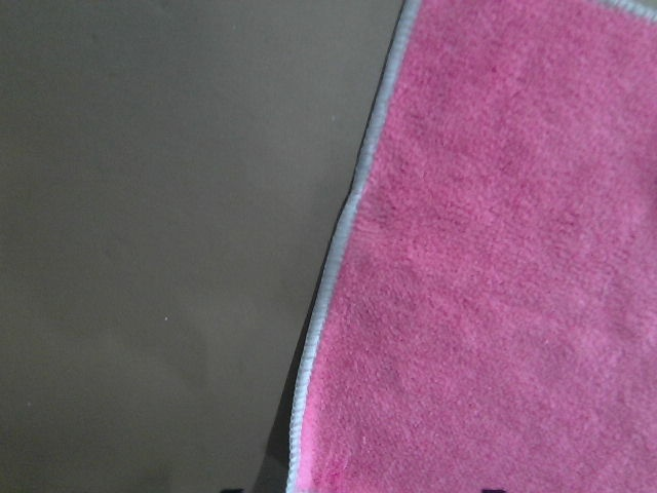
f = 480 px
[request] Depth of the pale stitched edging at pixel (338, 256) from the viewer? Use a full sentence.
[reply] The depth of the pale stitched edging at pixel (338, 256) is 200mm.
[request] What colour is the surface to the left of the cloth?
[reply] Dark grey
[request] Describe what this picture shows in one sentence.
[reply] A close-up of a soft pink cloth with a pale stitched border, lying on a plain dark surface.
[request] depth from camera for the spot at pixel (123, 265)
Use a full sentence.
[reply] Looking through the camera, the spot at pixel (123, 265) is about 198mm away.
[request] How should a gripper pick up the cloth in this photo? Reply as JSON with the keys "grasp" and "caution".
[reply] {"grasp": "pinch a fold or the edge of the cloth and lift slowly", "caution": "it is soft and floppy, so it will droop and change shape when lifted"}
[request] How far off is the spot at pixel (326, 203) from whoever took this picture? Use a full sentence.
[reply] The depth of the spot at pixel (326, 203) is 200mm.
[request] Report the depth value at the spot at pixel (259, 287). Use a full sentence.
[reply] Along the camera's viewing axis, the spot at pixel (259, 287) is 201mm out.
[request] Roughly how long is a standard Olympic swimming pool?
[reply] 50 metres
